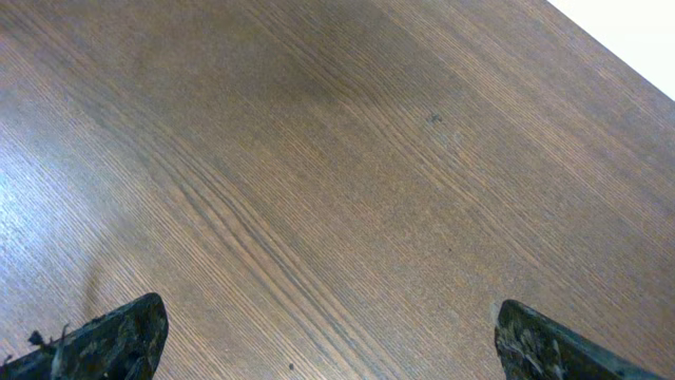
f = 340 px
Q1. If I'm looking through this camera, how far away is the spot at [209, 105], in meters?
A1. The camera is 0.316m from the spot at [209, 105].

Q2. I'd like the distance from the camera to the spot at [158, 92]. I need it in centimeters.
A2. 31.5cm.

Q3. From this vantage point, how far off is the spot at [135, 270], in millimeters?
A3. I'd estimate 278mm.

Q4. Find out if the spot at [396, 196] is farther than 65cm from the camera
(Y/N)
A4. N.

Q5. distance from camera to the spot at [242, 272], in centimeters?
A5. Roughly 28.4cm.

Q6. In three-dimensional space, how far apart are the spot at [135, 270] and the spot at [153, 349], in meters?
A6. roughly 0.225m

